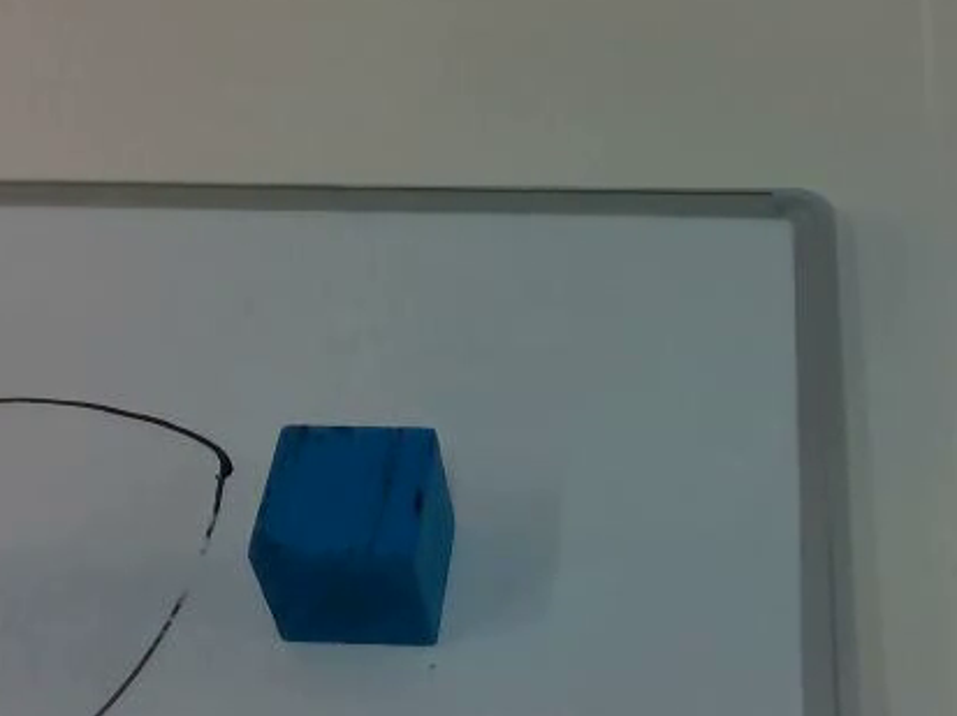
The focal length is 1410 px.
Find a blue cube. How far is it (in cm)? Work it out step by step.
Pixel: (353, 534)
Endpoints: (349, 642), (353, 426)
Apparent size = sqrt((353 - 349)^2 + (642 - 426)^2) = 216 px
Real size ≈ 6.8 cm
Distance from the camera = focal length * real size / apparent size = 1410 * 6.8 / 216 = 44.4 cm
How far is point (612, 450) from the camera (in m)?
0.495
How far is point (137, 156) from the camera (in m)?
0.621
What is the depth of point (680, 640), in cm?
44.3
